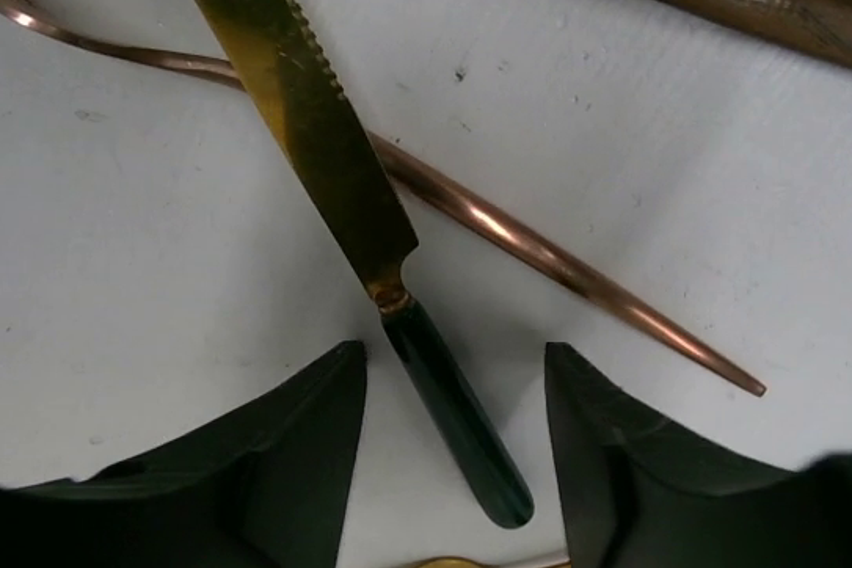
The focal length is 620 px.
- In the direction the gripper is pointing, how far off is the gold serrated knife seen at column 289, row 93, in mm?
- Looks like 16 mm.
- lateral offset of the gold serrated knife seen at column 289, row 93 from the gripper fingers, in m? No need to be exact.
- That's 0.03 m left.
